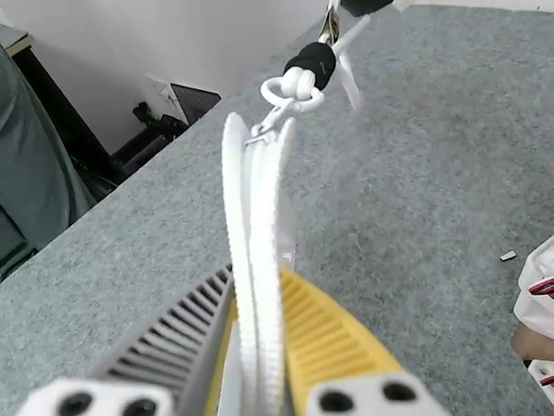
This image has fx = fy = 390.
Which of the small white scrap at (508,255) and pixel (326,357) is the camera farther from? The small white scrap at (508,255)
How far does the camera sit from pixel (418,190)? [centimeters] 45.3 cm
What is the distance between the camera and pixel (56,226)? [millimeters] 842 mm
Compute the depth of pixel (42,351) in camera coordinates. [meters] 0.451 m
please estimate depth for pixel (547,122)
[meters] 0.470 m
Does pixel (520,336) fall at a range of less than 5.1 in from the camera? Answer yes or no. No
